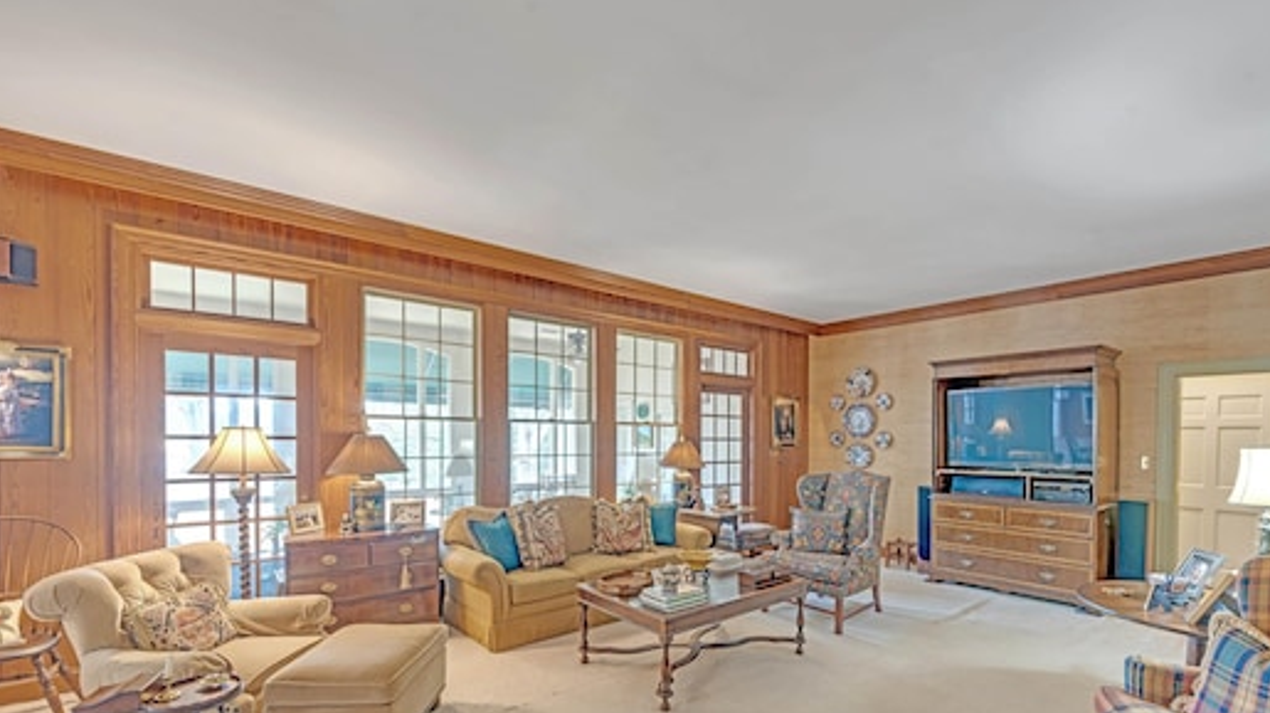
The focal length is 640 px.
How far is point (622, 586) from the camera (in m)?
3.82
